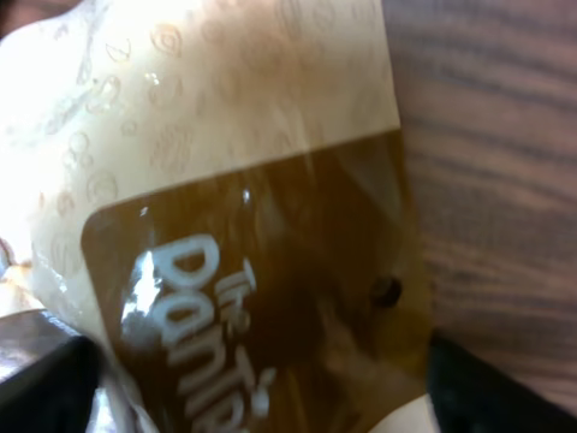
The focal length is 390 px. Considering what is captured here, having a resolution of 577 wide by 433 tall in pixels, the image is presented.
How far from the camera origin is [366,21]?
7.6 centimetres

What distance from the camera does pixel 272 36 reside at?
0.239ft

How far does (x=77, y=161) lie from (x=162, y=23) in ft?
0.100

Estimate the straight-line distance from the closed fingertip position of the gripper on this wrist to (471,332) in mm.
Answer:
50

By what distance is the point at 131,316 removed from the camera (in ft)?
0.246

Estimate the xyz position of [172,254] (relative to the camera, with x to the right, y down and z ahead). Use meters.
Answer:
(-0.022, 0.007, 0.073)

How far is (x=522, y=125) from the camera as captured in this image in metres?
0.080

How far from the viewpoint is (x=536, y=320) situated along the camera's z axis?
92mm

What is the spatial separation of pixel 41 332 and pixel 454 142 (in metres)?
0.102

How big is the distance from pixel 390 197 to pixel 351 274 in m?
0.018

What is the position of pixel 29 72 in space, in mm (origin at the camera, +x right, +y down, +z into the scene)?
(-54, -30, 78)

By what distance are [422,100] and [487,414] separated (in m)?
0.060

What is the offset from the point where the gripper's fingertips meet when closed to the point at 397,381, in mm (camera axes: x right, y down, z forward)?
(32, 6, 2)

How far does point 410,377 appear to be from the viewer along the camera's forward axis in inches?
3.82

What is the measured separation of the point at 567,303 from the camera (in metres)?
0.090

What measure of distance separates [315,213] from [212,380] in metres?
0.041

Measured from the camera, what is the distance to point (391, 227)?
0.086m

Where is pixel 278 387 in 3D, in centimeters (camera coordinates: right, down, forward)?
(-0.2, 3.7, 8.5)

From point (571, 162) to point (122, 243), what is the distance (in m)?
0.091

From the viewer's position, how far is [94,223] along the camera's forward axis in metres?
0.072

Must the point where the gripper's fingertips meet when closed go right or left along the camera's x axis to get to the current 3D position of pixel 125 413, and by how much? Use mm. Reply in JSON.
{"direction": "left", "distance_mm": 31}
